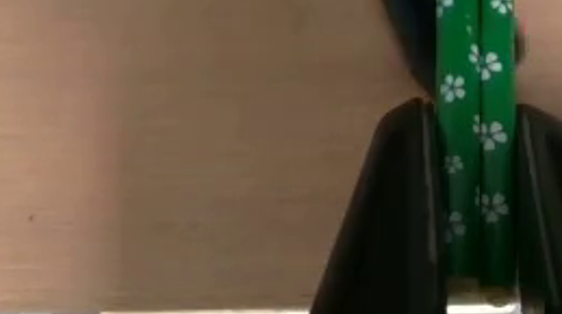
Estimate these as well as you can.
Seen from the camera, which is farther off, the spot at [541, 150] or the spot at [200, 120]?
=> the spot at [200, 120]
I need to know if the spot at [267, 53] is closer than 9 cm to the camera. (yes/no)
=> no
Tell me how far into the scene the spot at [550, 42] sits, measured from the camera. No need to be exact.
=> 14 cm
